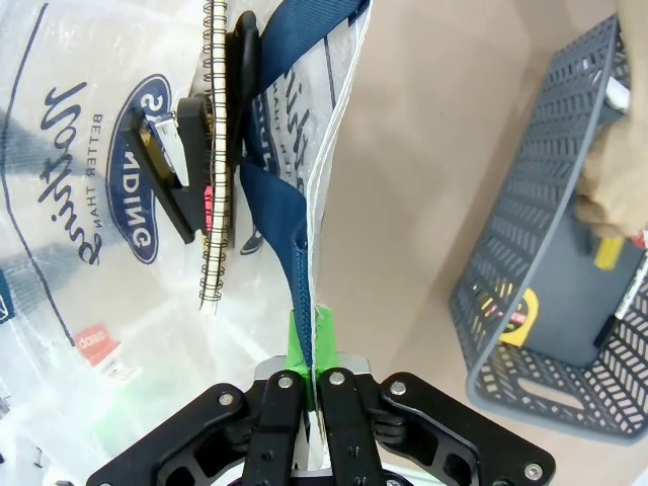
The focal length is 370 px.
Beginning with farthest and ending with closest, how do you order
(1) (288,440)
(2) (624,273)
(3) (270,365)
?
(2) (624,273) > (3) (270,365) > (1) (288,440)

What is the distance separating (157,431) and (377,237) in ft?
0.811

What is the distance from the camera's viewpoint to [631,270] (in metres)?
0.242

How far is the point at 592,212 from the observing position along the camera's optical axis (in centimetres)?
22.2

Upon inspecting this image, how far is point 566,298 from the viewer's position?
0.858ft

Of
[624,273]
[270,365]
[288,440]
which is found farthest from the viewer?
[624,273]

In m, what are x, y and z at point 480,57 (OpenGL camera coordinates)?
(0.131, 0.163, -0.260)

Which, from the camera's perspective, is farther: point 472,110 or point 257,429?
point 472,110

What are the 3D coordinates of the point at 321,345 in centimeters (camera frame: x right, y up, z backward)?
(-0.1, -3.2, -11.9)

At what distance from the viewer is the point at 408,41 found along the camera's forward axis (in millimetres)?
267

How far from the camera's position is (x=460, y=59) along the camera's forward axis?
26.4cm

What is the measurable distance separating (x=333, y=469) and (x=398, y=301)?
0.251 meters

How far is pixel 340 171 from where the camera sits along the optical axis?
0.979 ft

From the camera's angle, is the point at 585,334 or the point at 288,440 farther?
the point at 585,334

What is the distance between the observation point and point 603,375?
0.752 ft

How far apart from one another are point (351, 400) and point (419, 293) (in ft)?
0.755

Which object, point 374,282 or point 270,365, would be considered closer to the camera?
point 270,365

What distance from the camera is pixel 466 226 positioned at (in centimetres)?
29.3

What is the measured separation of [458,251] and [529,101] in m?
0.146

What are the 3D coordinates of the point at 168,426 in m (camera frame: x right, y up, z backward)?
(-0.042, -0.047, -0.084)

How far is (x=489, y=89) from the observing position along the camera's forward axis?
26.5 cm

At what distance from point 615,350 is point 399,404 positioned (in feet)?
0.877

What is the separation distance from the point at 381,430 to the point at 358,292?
219 millimetres
